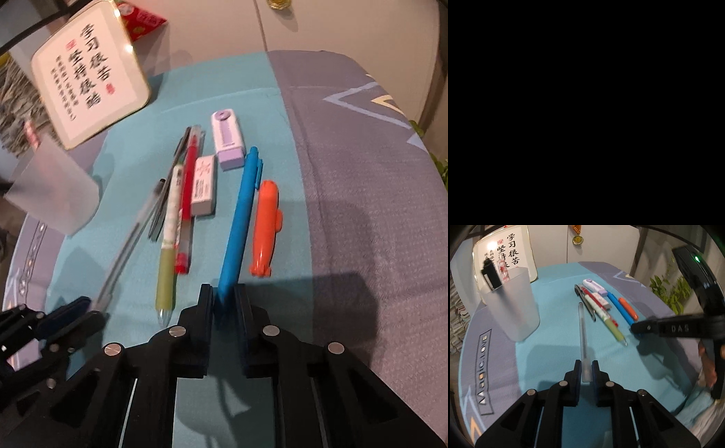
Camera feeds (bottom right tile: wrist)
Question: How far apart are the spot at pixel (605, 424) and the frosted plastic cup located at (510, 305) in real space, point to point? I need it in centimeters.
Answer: 17 cm

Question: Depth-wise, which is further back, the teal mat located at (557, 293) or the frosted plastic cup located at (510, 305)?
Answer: the teal mat

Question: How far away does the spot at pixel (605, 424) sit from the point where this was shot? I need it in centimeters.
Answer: 9 cm

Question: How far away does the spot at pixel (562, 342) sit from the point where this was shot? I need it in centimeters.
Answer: 15 cm

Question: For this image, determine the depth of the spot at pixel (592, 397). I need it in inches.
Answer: 4 in

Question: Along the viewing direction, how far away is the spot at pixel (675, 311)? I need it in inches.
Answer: 17 in

